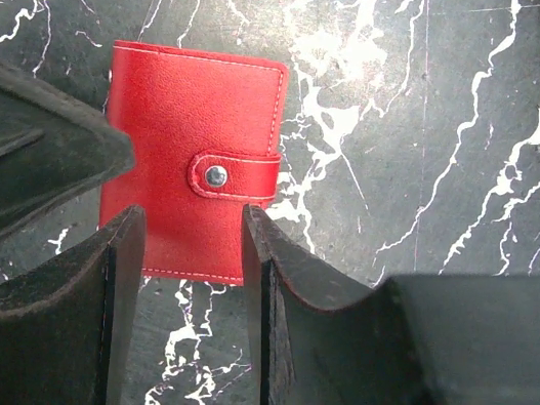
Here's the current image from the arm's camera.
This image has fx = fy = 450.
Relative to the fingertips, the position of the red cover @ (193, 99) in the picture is higher.
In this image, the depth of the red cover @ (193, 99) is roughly 8 in.
